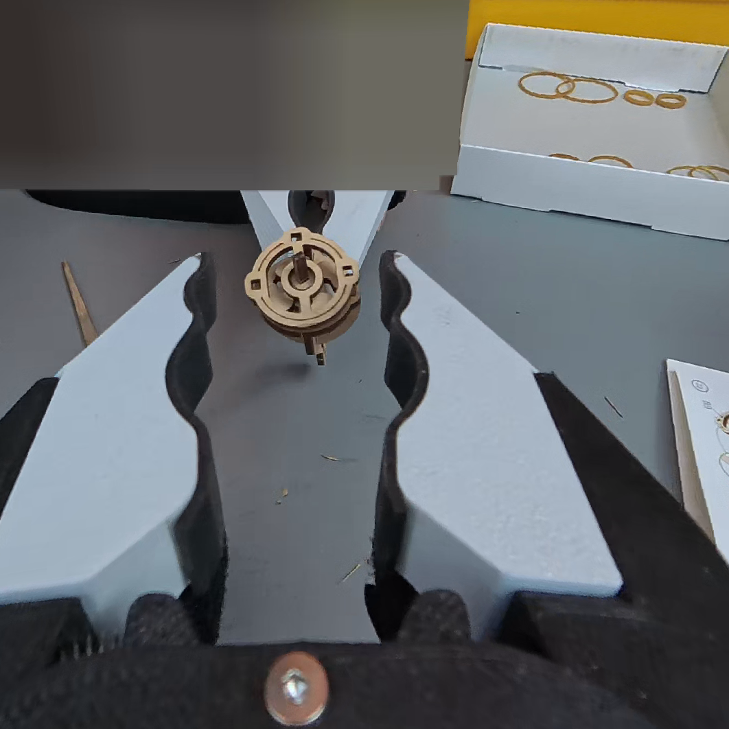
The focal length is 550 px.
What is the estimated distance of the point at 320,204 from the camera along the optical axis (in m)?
0.230

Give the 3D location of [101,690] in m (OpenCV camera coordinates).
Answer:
(-0.024, 0.029, 0.051)

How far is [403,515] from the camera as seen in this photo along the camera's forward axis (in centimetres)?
7.4

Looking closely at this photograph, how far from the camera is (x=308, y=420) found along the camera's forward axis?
0.740ft

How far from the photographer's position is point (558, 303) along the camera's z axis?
0.908ft

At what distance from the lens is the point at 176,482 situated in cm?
7.4

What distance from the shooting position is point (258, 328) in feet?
0.828

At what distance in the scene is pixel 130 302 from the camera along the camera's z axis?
0.839ft

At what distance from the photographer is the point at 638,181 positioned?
294mm

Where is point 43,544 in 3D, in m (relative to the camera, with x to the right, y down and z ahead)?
(-0.039, 0.021, 0.066)

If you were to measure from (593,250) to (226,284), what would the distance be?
0.193 metres

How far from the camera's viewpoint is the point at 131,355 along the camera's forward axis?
3.68 inches

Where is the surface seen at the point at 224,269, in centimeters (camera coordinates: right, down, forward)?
(-7.4, -5.1, 27.4)
